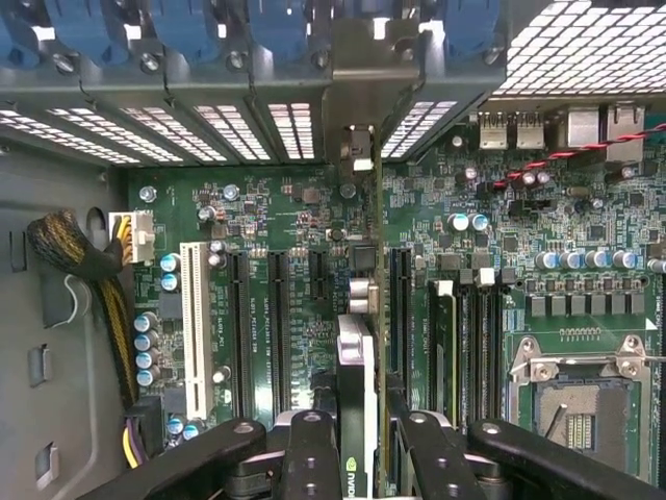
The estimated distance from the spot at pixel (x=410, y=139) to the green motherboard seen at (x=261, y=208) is nine centimetres.
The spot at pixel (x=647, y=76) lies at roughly fifteen centimetres from the camera.
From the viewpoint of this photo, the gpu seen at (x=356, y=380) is thirteen centimetres away.
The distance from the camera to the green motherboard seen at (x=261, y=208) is twenty-one centimetres.
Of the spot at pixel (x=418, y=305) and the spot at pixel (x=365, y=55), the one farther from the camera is the spot at pixel (x=418, y=305).
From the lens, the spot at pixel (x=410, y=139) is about sixteen centimetres away.
